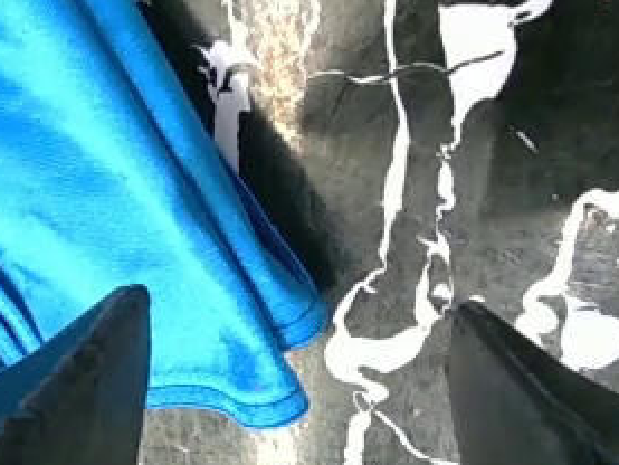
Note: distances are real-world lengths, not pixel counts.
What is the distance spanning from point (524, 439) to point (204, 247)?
83 millimetres

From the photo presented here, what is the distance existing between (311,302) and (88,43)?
0.219 feet

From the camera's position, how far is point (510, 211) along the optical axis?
0.163 m

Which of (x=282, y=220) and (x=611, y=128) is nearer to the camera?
(x=611, y=128)

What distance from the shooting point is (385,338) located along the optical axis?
18.9 centimetres

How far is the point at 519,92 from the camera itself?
150 mm

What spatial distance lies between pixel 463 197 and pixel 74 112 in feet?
0.250

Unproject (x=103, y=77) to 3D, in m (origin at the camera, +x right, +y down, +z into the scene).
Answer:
(-0.037, -0.028, 0.156)

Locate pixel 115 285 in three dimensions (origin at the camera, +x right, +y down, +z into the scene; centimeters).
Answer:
(-4.3, 1.1, 19.1)

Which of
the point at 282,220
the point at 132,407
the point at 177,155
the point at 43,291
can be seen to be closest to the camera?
the point at 132,407

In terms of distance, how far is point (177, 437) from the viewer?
0.760 feet

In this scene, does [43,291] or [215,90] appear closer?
[215,90]

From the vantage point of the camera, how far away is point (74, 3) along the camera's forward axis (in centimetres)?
15.3

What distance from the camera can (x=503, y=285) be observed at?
6.75 inches

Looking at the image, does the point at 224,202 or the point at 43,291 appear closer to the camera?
the point at 224,202

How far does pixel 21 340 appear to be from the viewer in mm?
215

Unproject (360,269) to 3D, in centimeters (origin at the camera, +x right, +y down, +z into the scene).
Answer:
(1.1, 0.8, 18.2)

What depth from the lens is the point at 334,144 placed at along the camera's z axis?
0.168m

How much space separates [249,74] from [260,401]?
6.9 centimetres

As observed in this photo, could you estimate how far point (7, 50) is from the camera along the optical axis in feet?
0.557

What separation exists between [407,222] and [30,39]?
80 millimetres

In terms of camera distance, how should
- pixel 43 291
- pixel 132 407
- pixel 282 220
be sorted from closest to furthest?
pixel 132 407, pixel 282 220, pixel 43 291

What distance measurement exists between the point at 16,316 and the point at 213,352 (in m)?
0.056
